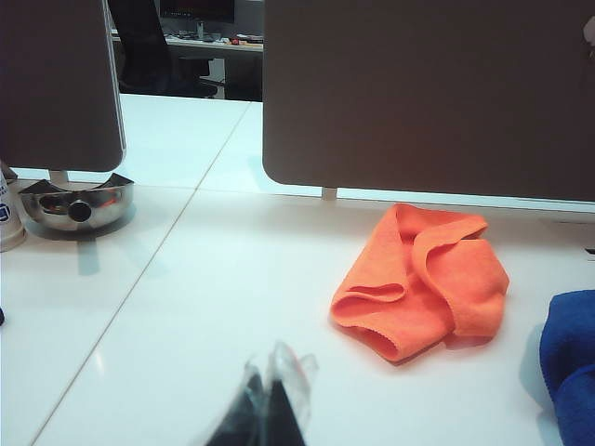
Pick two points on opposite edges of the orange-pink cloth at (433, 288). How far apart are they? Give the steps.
Actual size: about 16.3 cm
Opposite edges: (364, 246), (498, 328)
Size in pixels = sqrt((498 - 364)^2 + (328 - 246)^2) = 157 px
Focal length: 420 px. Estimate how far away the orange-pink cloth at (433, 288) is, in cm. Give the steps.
Depth = focal length * actual size / size in pixels = 420 * 16.3 / 157 = 43.6 cm
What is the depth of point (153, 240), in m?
0.50
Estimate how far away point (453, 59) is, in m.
0.54
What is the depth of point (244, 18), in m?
3.60
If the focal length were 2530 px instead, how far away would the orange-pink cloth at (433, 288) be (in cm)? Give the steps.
Depth = focal length * actual size / size in pixels = 2530 * 16.3 / 157 = 262.7 cm
